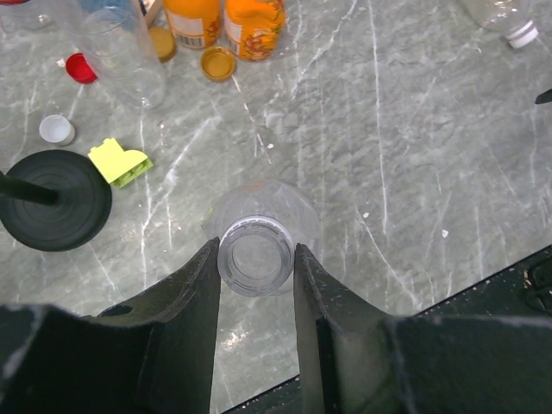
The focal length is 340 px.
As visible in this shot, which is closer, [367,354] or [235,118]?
[367,354]

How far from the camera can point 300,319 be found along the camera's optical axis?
0.116m

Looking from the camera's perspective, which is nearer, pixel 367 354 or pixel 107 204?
pixel 367 354

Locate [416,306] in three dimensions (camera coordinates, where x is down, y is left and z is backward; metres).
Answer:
(0.118, -0.171, -0.407)

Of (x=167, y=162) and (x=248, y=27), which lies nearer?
(x=248, y=27)

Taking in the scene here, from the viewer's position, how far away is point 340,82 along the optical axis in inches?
16.90

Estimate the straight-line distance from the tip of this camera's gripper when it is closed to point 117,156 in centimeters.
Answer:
26.4

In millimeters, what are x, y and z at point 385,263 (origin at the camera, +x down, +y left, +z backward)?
(66, -135, -408)

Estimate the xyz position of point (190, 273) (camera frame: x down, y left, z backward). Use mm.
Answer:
(20, 26, -104)

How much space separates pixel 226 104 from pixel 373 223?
0.229 m

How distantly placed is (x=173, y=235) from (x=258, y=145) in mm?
143

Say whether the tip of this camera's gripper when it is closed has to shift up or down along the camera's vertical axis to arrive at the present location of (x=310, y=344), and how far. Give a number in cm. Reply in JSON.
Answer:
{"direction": "down", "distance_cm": 1.7}

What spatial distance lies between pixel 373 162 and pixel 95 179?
12.74 inches

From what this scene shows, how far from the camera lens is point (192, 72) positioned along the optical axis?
15.91 inches

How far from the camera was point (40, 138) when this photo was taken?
371mm

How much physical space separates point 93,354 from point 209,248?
0.086 m

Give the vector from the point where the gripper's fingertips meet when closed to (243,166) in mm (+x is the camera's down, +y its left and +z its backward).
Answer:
(-67, 31, -249)

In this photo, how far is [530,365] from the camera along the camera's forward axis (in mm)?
31

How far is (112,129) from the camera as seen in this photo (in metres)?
0.383

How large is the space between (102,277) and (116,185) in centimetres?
10.0

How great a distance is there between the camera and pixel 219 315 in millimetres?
375

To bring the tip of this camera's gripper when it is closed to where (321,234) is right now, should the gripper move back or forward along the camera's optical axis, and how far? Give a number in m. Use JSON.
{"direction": "forward", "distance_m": 0.252}

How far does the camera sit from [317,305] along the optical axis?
8.2 centimetres

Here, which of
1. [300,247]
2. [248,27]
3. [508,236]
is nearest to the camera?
[300,247]

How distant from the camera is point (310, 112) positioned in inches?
16.47

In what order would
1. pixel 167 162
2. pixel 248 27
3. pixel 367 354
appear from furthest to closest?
pixel 167 162, pixel 248 27, pixel 367 354

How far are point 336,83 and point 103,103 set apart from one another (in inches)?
11.08
